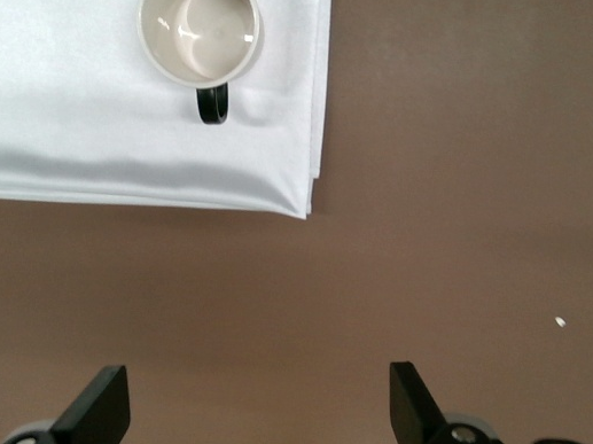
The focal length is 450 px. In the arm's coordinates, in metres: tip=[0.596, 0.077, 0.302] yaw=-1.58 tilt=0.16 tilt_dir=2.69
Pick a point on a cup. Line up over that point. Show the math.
Cup: pixel (199, 22)
Spot straight below the gripper: (295, 194)
Error right in the image ≈ -0.088 m
Error up in the image ≈ 0.161 m
Image right, in the arm's axes = (cos(yaw), sin(yaw)) = (cos(-1.58), sin(-1.58)) = (-0.009, -1.000)
Image up, in the arm's axes = (-sin(yaw), cos(yaw)) = (1.000, -0.009)
Move = error right * image right + error up * image up = -0.088 * (-0.009, -1.000) + 0.161 * (1.000, -0.009) = (0.162, 0.087) m
New position = tip + move = (0.596, 0.077) + (0.162, 0.087) = (0.758, 0.164) m
Distance to move = sqrt(0.162^2 + 0.087^2) = 0.184 m
Already lined up (within 0.02 m)? 0.184 >= 0.02, so no
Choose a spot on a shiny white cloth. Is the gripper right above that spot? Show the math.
Shiny white cloth: pixel (46, 106)
Spot straight below the gripper: (295, 194)
Error right in the image ≈ -0.246 m
Error up in the image ≈ 0.088 m
Image right, in the arm's axes = (cos(yaw), sin(yaw)) = (cos(-1.58), sin(-1.58)) = (-0.009, -1.000)
Image up, in the arm's axes = (-sin(yaw), cos(yaw)) = (1.000, -0.009)
Move = error right * image right + error up * image up = -0.246 * (-0.009, -1.000) + 0.088 * (1.000, -0.009) = (0.090, 0.245) m
New position = tip + move = (0.596, 0.077) + (0.090, 0.245) = (0.686, 0.322) m
Distance to move = sqrt(0.090^2 + 0.245^2) = 0.261 m
Lined up (within 0.02 m)? 0.261 >= 0.02, so no
